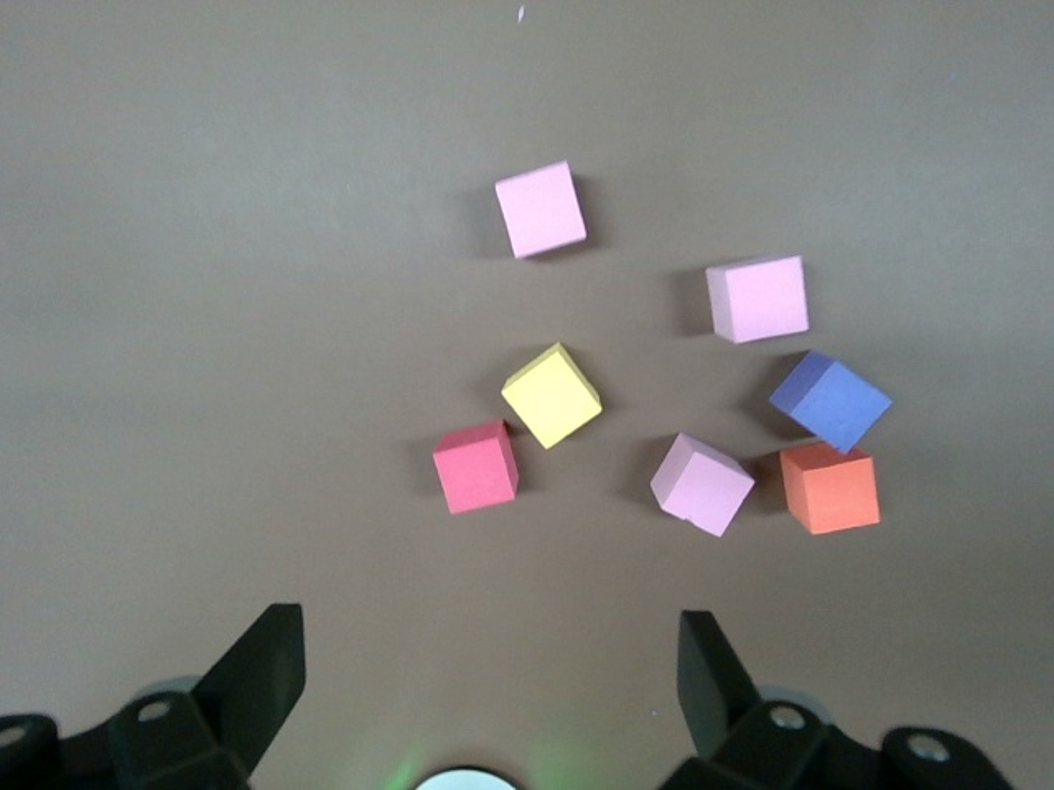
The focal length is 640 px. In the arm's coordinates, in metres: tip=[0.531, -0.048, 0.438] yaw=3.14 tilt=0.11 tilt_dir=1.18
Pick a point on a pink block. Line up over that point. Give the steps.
Pink block: pixel (539, 204)
Where the gripper would land: (539, 388)
Gap right in the image ≈ 0.003 m
Gap up in the image ≈ 0.148 m
Image right, in the arm's axes = (cos(yaw), sin(yaw)) = (cos(3.14), sin(3.14)) = (-1.000, 0.002)
Image up, in the arm's axes = (-sin(yaw), cos(yaw)) = (-0.002, -1.000)
Move = gap right × image right + gap up × image up = 0.003 × (-1.000, 0.002) + 0.148 × (-0.002, -1.000) = (-0.003, -0.148) m
Target = tip + move = (0.531, -0.048) + (-0.003, -0.148) = (0.528, -0.196) m
Distance to move = √((-0.003)² + (-0.148)²) = 0.148 m
Lined up before moving (within 0.02 m)? 0.148 ≥ 0.02, so no
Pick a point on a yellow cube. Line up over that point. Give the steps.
Yellow cube: pixel (550, 394)
Where the gripper would land: (539, 388)
Gap right in the image ≈ 0.009 m
Gap up in the image ≈ -0.006 m
Image right, in the arm's axes = (cos(yaw), sin(yaw)) = (cos(3.14), sin(3.14)) = (-1.000, 0.002)
Image up, in the arm's axes = (-sin(yaw), cos(yaw)) = (-0.002, -1.000)
Move = gap right × image right + gap up × image up = 0.009 × (-1.000, 0.002) + (-0.006) × (-0.002, -1.000) = (-0.009, 0.006) m
Target = tip + move = (0.531, -0.048) + (-0.009, 0.006) = (0.522, -0.042) m
Distance to move = √((-0.009)² + 0.006²) = 0.011 m
Lined up before moving (within 0.02 m)? 0.011 < 0.02, so yes
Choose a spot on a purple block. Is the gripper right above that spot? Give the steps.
Purple block: pixel (700, 486)
Where the gripper would land: (539, 388)
Gap right in the image ≈ 0.138 m
Gap up in the image ≈ -0.089 m
Image right, in the arm's axes = (cos(yaw), sin(yaw)) = (cos(3.14), sin(3.14)) = (-1.000, 0.002)
Image up, in the arm's axes = (-sin(yaw), cos(yaw)) = (-0.002, -1.000)
Move = gap right × image right + gap up × image up = 0.138 × (-1.000, 0.002) + (-0.089) × (-0.002, -1.000) = (-0.138, 0.089) m
Target = tip + move = (0.531, -0.048) + (-0.138, 0.089) = (0.393, 0.041) m
Distance to move = √((-0.138)² + 0.089²) = 0.164 m
Lined up (within 0.02 m)? 0.164 ≥ 0.02, so no
